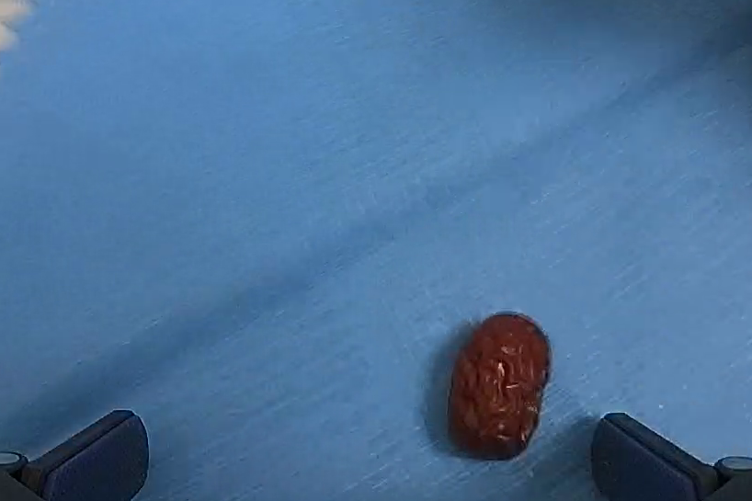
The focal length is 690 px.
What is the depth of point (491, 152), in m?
0.173
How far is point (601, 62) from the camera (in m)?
0.183
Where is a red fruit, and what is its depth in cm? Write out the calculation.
Position in the image: (498, 379)
Endpoints: (481, 456), (514, 314)
Span in the image = √((514 - 481)² + (456 - 314)²) = 146 px
Real span ≈ 3.0 cm
Depth = focal length · real span / span in the image = 690 · 3.0 / 146 = 14.2 cm
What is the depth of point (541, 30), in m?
0.190
